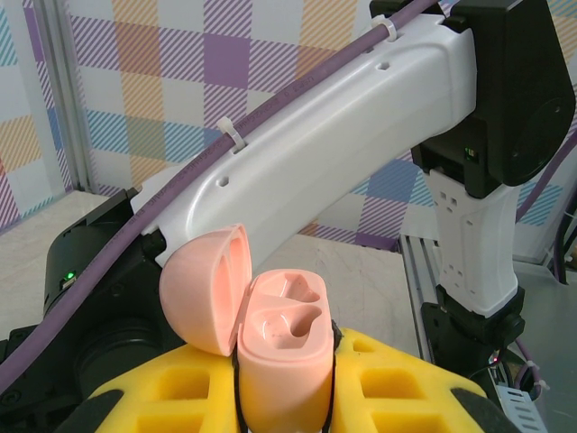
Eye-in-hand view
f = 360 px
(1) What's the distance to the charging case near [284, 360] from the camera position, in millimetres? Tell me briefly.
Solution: From the lens, the charging case near [284, 360] is about 64 mm away.
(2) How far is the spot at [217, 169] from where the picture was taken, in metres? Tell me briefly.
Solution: The spot at [217, 169] is at a depth of 0.157 m.
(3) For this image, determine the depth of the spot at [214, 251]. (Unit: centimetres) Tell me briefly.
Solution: The distance between the lens and the spot at [214, 251] is 7.4 cm.
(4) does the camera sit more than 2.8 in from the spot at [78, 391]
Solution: Yes.
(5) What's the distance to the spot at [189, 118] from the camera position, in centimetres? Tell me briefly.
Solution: Along the camera's viewing axis, the spot at [189, 118] is 72.8 cm out.
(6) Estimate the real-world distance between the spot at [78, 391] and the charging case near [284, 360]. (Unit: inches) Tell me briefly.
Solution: The distance separating the spot at [78, 391] and the charging case near [284, 360] is roughly 5.2 in.
